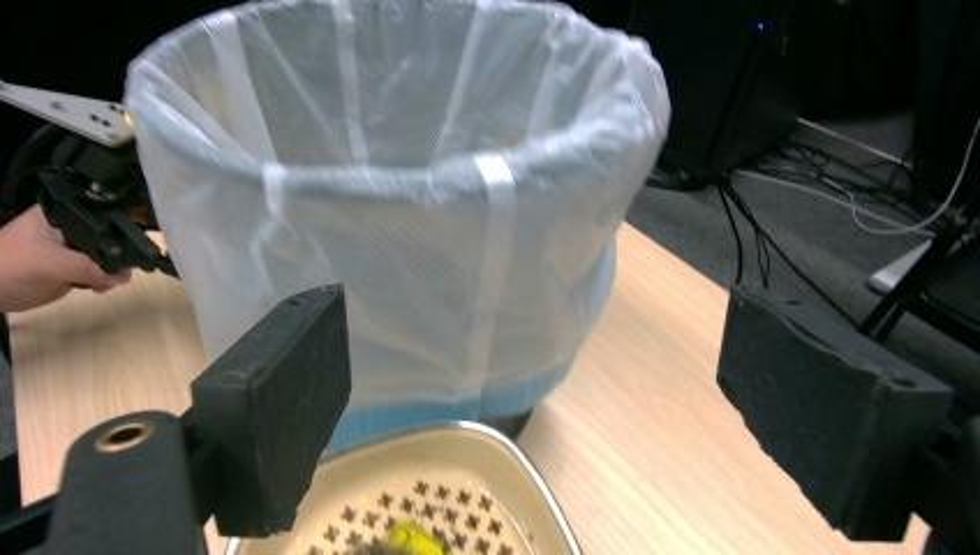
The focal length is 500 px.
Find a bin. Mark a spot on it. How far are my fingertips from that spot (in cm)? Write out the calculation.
Where the fingertips would meet: pixel (528, 315), depth ≈ 11.2 cm
Bin: pixel (405, 197), depth ≈ 16.3 cm
Ahead = object depth - fingertip depth = 16.3 - 11.2 = 5.1 cm
Right of the fingertips ≈ -3.6 cm
Down from the fingertips ≈ -3.4 cm
Straight-line distance = √(ahead² + right² + down²) = √(5.1² + (-3.6)² + (-3.4)²) = 7.1 cm
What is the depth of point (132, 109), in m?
0.19
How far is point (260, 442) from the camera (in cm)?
6.6
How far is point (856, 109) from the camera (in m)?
2.00
